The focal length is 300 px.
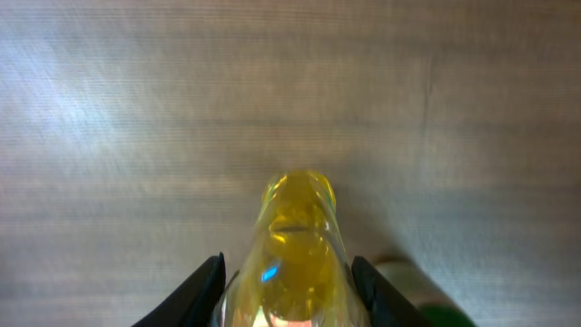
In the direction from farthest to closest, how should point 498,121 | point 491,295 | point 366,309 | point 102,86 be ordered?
point 491,295 > point 498,121 > point 102,86 > point 366,309

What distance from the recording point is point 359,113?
222 millimetres

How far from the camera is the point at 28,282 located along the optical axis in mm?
226

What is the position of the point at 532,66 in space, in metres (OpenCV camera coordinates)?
(0.188, -0.074, 0.224)

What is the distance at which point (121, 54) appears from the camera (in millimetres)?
206

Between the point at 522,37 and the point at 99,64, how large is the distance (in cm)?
31.2

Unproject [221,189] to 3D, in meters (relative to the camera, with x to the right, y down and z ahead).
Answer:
(-0.051, 0.020, 0.225)

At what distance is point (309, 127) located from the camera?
22.1cm

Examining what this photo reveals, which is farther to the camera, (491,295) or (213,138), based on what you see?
(491,295)

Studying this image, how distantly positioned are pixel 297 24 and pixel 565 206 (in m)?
0.265

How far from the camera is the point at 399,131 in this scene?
226mm

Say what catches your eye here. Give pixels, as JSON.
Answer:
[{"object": "small yellow translucent bottle", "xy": [297, 213]}]

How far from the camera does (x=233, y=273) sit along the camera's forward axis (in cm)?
23.6

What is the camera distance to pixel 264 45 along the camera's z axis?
0.211 metres

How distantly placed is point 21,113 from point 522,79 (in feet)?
1.224

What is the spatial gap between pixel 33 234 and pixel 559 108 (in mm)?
420

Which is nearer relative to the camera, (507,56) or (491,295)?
(507,56)

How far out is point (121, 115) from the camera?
212 mm
